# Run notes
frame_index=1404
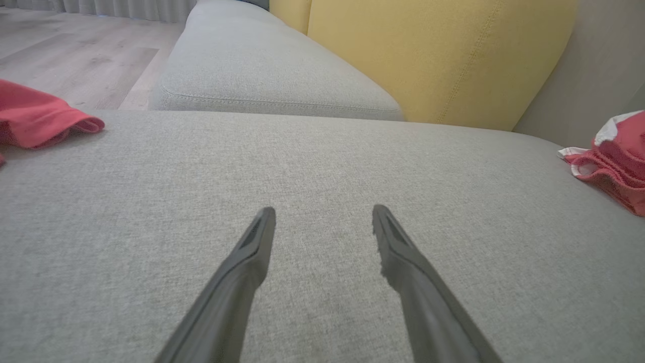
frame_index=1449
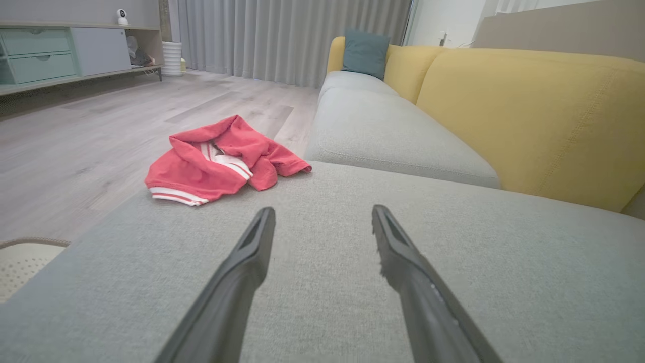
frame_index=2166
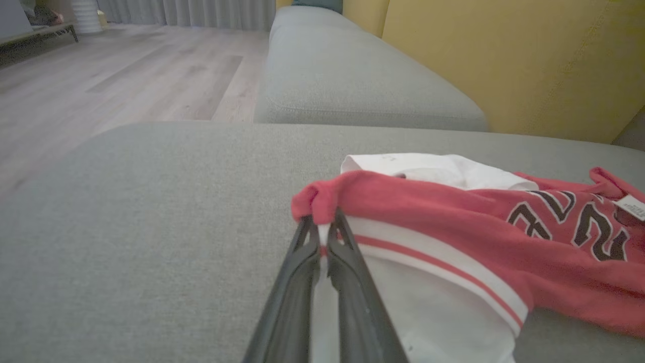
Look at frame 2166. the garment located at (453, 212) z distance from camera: 13.2 centimeters
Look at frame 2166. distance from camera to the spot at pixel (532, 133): 55.2 centimeters
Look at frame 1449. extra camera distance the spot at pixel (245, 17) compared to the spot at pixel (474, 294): 289.8 centimeters
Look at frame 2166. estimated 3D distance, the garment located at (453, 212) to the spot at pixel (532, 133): 60.9 centimeters
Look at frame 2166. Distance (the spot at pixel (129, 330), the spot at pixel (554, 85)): 75.8 centimeters
